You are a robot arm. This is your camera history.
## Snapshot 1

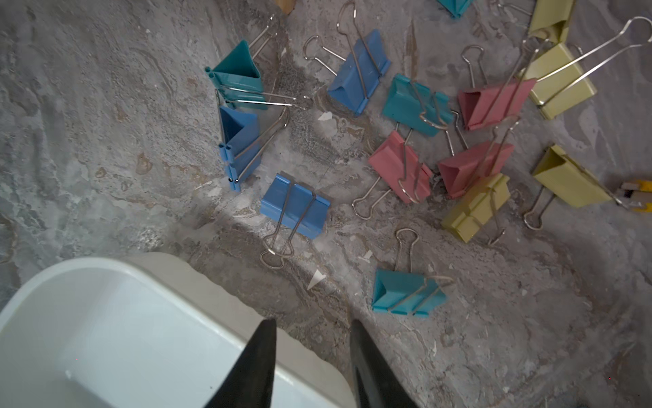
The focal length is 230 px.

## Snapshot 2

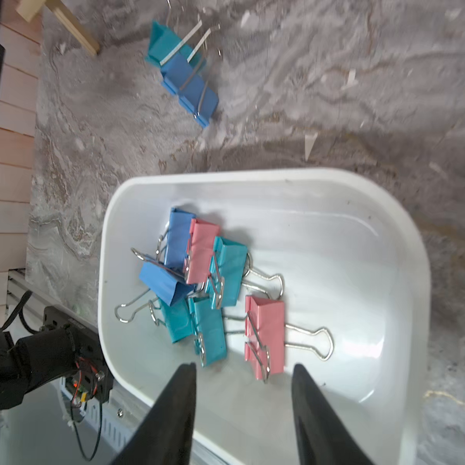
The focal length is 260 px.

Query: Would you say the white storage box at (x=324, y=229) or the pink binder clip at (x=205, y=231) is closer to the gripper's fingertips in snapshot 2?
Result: the white storage box
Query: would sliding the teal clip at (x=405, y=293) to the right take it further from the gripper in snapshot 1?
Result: yep
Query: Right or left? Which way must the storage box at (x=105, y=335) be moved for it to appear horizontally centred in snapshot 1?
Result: right
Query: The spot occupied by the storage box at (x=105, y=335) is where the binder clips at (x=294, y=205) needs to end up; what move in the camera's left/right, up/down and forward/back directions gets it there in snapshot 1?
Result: 5.9 in left / 3.8 in down / 0.0 in back
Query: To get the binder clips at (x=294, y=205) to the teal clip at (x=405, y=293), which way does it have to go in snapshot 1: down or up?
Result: down
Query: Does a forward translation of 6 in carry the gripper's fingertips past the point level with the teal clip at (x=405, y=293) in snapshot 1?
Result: yep
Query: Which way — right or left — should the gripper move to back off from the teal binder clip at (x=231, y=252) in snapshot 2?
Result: right
